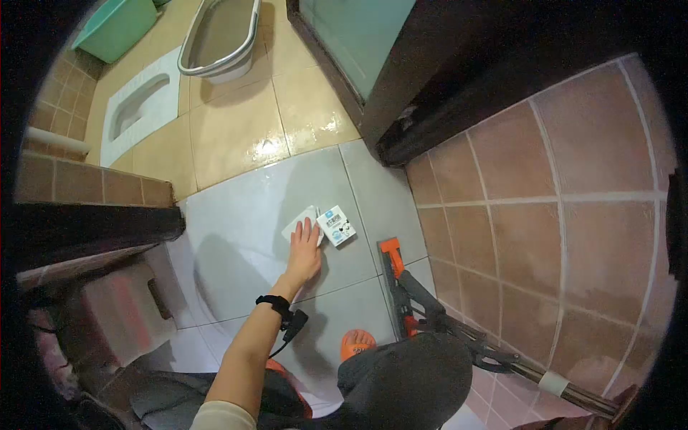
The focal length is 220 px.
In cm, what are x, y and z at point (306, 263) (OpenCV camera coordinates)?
(-9.5, 8.7, 49.1)

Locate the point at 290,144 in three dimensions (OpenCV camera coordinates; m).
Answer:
(-0.159, -0.223, 0.567)

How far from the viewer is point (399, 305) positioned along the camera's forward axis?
566 millimetres

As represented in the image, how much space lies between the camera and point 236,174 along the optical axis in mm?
549

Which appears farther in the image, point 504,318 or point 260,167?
point 260,167

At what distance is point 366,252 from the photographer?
0.596 m

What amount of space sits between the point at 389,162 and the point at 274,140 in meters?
0.323

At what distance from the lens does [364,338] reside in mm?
579

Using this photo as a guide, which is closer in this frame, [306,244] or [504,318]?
[504,318]

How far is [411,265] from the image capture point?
65.6cm

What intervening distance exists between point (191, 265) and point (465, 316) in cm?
78.1

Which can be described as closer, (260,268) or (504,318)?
(504,318)

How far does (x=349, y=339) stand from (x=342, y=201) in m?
0.394

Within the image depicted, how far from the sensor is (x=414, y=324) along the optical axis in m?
0.539

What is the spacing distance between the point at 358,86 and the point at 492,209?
15.39 inches

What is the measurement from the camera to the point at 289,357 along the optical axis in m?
0.572

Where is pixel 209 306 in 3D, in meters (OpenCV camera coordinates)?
(-0.415, 0.243, 0.532)

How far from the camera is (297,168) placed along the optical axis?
1.855ft

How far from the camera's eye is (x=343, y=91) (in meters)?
0.532

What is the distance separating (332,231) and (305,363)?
1.431 ft

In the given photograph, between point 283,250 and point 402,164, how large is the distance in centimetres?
38.7
